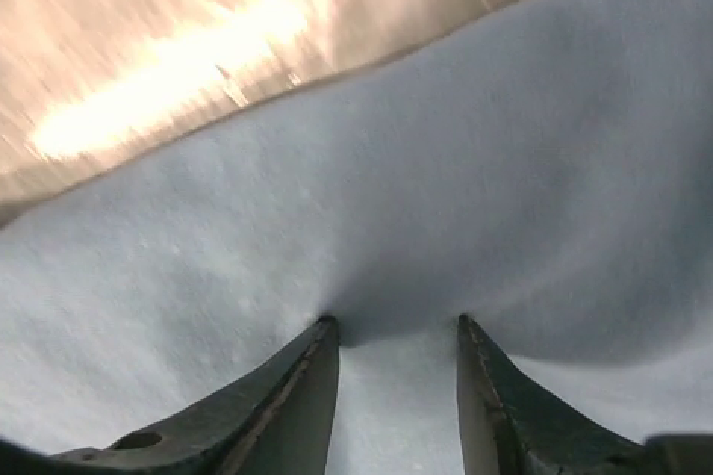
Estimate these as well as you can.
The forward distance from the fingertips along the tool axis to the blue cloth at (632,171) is 13 millimetres.
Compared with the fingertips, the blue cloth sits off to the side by 51 millimetres right.
